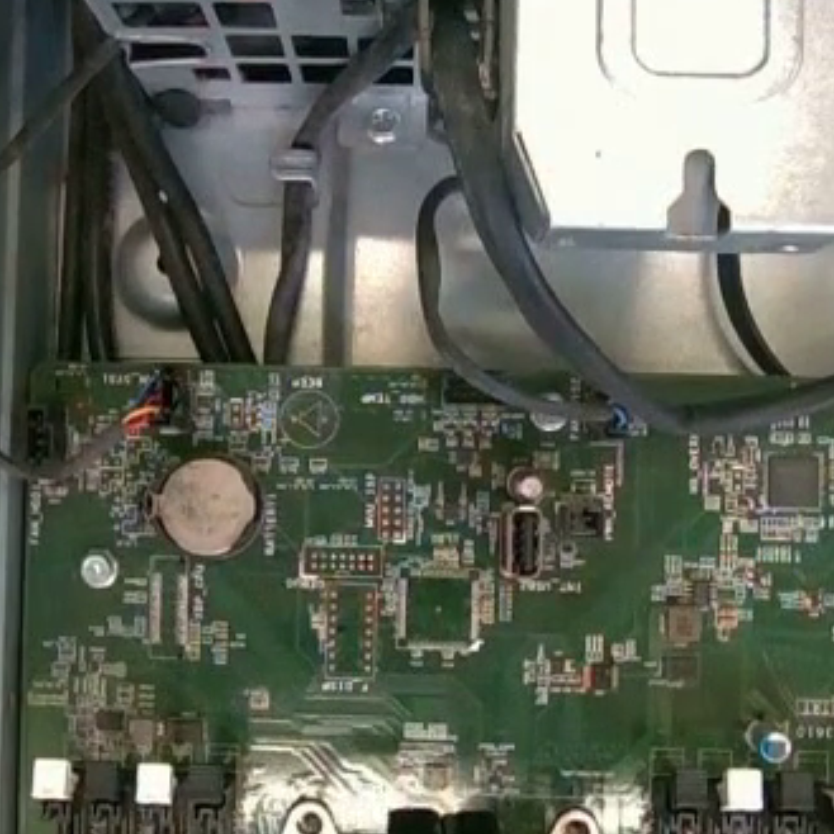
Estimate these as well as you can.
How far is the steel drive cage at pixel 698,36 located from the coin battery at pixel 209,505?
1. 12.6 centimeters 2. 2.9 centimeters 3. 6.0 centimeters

1.

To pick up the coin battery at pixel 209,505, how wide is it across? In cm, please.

2.0 centimeters

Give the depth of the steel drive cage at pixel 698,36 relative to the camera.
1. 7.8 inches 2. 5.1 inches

2.

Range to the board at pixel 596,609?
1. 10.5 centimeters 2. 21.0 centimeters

2.

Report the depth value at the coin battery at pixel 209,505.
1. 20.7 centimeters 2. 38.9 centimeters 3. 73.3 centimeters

1.

